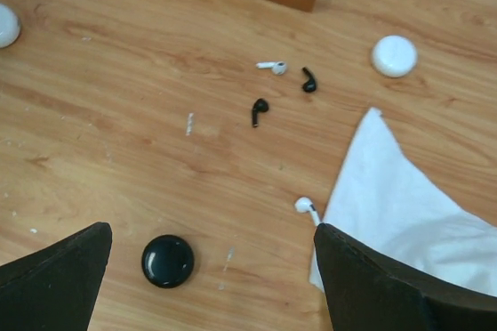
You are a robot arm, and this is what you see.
The arm's lateral step to align the jaws with the crumpled white cloth at (407, 215) is 19.4 centimetres to the right.
The approach depth from the fingertips to the crumpled white cloth at (407, 215) is about 12.7 centimetres.
